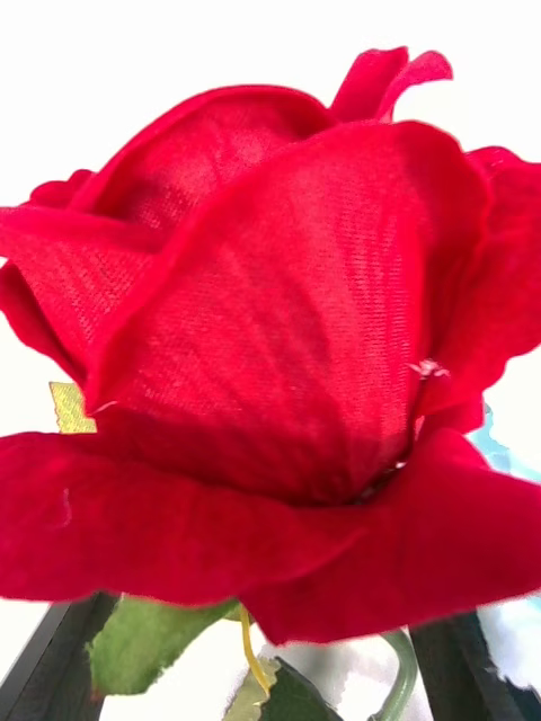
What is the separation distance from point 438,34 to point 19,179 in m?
0.105

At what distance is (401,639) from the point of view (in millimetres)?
118

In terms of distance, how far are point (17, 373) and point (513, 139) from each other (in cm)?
13.6

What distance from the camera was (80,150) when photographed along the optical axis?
0.104m

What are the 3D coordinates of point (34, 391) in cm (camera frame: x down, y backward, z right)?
(0.8, -11.2, -6.0)

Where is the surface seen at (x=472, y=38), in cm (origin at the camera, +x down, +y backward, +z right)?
(-7.6, -10.3, 4.8)

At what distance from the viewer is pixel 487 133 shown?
0.106 m

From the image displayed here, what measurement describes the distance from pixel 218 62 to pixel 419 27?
0.158 feet

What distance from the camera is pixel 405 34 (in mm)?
103

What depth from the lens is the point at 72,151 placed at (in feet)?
0.341

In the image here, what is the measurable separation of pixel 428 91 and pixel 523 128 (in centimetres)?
2.5

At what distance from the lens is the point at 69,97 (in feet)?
0.336

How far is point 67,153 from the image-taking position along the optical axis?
104mm

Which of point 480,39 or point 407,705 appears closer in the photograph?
point 480,39

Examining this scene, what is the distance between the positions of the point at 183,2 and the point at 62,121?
0.039 m

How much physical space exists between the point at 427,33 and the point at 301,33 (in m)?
0.030

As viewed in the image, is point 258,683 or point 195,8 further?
point 258,683

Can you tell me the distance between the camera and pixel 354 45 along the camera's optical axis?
0.337 ft

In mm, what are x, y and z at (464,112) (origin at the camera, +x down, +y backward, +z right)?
(-60, -106, 48)

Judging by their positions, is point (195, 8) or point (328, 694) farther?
point (328, 694)

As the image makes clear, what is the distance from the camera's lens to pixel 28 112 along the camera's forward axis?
0.335 feet
